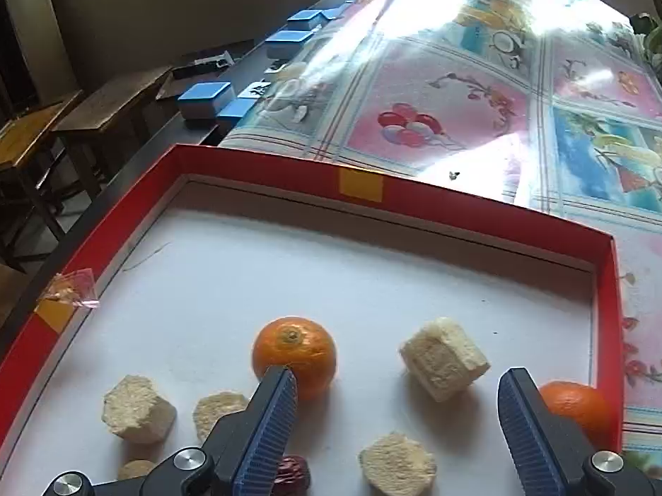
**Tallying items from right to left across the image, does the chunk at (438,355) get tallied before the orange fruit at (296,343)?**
yes

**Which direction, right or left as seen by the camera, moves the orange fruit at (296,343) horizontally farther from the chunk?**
left

